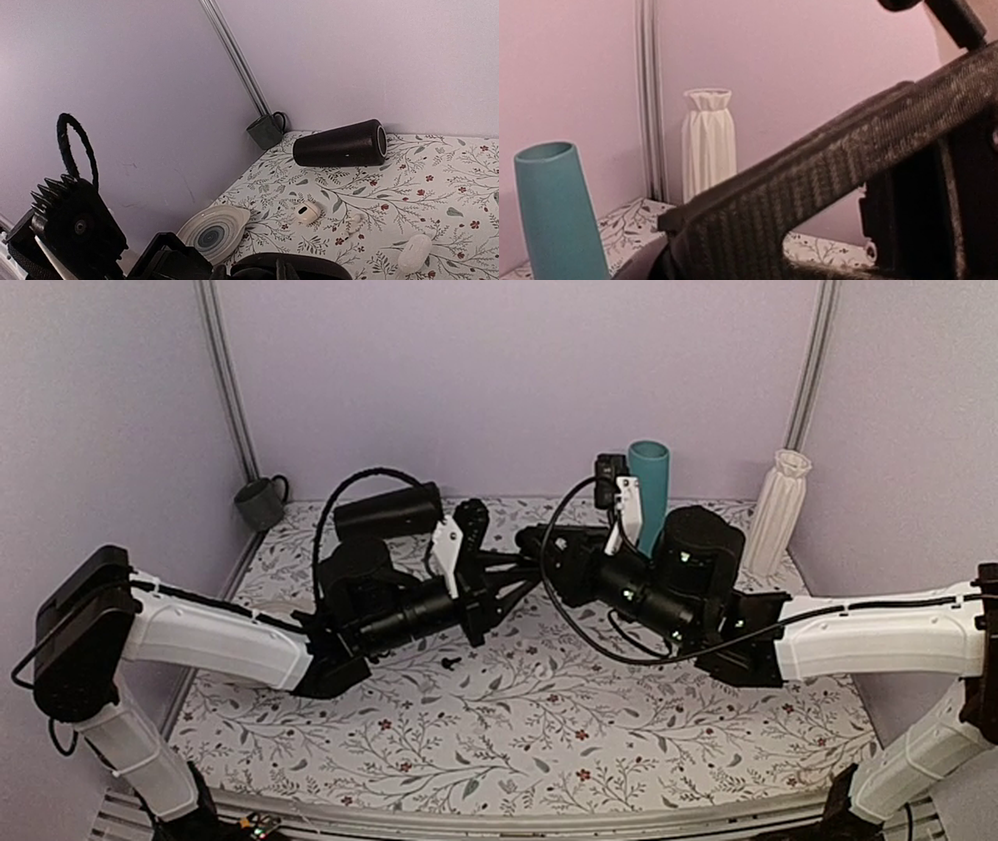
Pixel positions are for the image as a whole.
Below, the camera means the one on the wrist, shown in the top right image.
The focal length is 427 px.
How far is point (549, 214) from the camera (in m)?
0.42
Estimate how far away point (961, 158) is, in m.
0.08
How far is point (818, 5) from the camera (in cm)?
62.0
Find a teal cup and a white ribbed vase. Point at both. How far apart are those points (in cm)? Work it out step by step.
Teal cup: pixel (561, 236), depth ≈ 42.8 cm
White ribbed vase: pixel (707, 143), depth ≈ 59.4 cm
Gap in the image plane ≈ 18.4 cm
Depth gap = 59.4 - 42.8 = 16.6 cm
Straight-line distance = sqrt(gap in the image plane^2 + depth gap^2) = sqrt(18.4^2 + 16.6^2) = 24.8 cm
